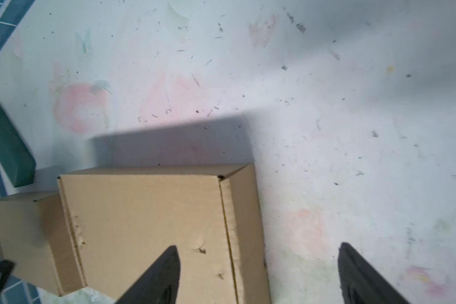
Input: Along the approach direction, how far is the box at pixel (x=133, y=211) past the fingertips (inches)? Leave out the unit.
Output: 4.1
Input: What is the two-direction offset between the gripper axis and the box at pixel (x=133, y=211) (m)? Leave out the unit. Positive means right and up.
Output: (-0.133, -0.078)
